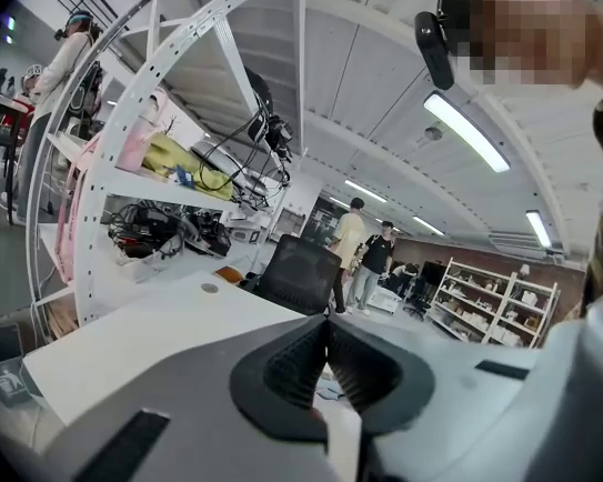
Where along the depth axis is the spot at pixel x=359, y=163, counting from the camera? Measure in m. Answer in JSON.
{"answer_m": 3.46}

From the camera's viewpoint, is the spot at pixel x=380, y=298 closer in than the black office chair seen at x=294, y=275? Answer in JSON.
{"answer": false}

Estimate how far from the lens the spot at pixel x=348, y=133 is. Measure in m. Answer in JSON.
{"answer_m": 2.50}

